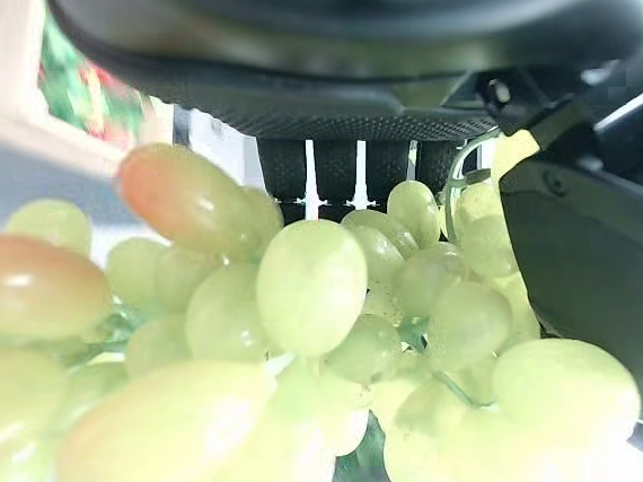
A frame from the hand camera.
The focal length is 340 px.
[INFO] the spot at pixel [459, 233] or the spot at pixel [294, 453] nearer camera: the spot at pixel [294, 453]
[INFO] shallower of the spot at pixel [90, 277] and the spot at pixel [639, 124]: the spot at pixel [639, 124]
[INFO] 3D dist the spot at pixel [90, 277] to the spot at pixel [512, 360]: 8 cm
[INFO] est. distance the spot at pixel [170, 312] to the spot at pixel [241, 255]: 2 cm
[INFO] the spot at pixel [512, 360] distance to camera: 6 cm
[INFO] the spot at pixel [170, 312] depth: 8 cm
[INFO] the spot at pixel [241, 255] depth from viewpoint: 7 cm
